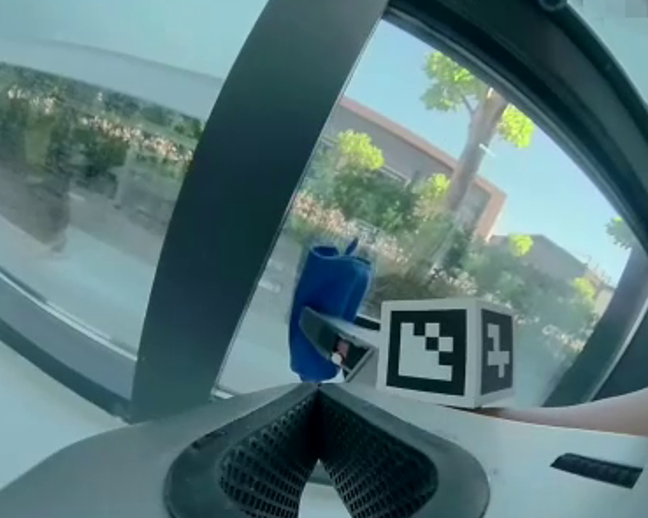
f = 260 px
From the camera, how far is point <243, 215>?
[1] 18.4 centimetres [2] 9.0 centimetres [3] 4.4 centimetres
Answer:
1
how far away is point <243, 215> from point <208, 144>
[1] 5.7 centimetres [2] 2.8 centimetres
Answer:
1
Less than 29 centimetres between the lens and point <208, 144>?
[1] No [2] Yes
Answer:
2
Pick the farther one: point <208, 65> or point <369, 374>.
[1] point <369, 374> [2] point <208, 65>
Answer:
2
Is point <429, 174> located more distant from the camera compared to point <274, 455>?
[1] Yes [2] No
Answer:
1
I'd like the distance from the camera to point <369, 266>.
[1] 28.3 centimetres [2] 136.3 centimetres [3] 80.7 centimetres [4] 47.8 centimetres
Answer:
1
